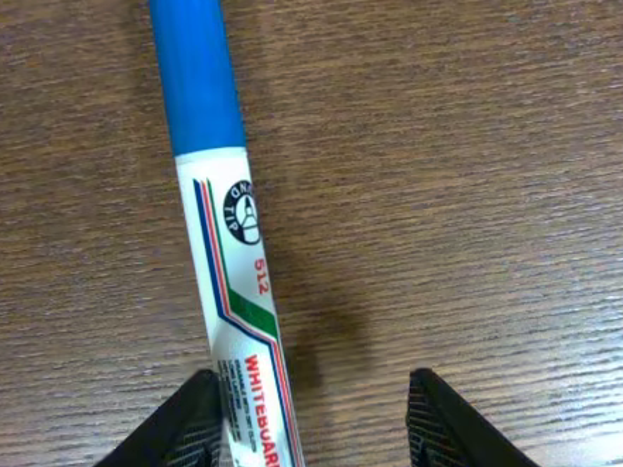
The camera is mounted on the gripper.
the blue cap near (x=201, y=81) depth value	0.091 m
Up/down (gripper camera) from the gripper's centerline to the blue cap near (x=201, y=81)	up
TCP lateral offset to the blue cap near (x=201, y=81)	left: 0.023 m
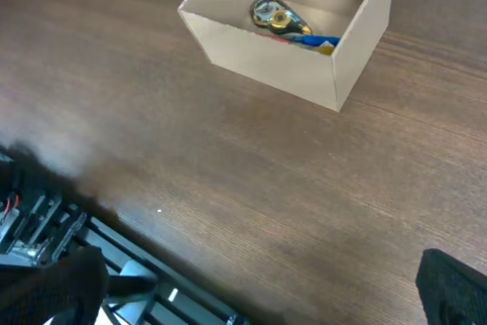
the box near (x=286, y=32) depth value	0.434 m
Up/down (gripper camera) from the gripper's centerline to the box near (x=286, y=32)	up
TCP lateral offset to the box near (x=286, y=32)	right: 0.028 m
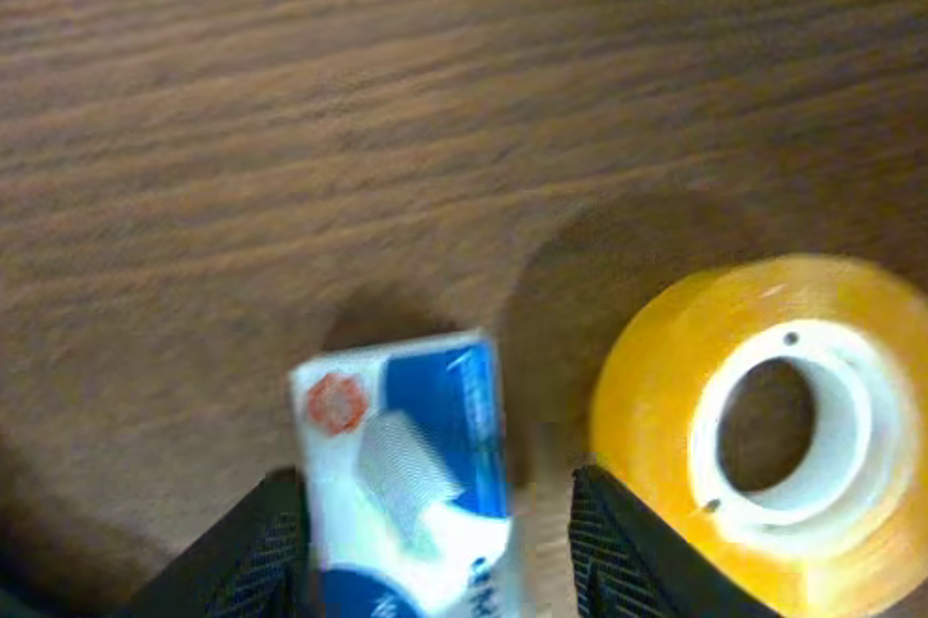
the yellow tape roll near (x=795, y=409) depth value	0.111 m
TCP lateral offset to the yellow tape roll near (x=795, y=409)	right: 0.065 m
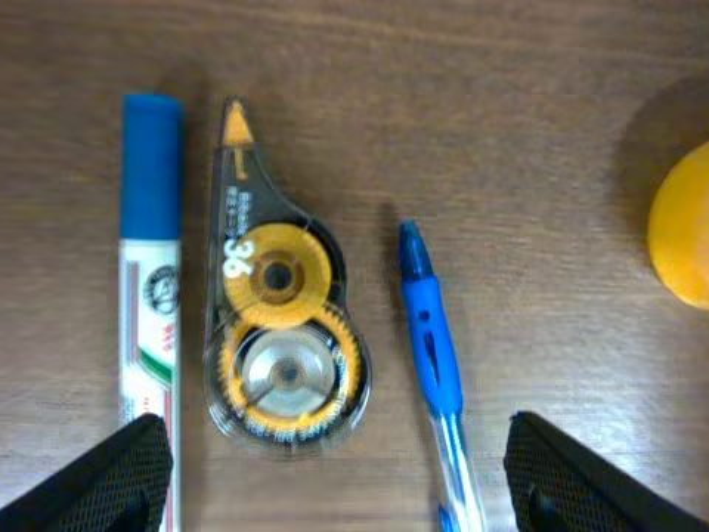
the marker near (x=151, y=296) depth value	0.130 m
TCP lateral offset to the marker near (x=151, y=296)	left: 0.051 m
